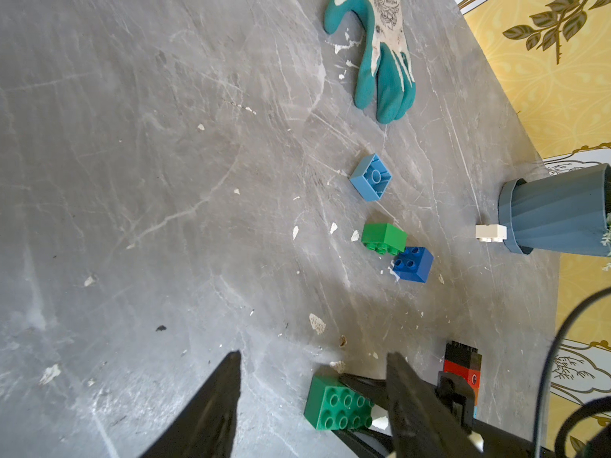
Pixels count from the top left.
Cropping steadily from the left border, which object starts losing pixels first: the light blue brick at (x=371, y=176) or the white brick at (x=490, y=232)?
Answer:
The light blue brick
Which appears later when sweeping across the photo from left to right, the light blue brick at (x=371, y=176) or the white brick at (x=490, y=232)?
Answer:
The white brick
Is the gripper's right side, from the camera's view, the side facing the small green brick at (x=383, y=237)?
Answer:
Yes
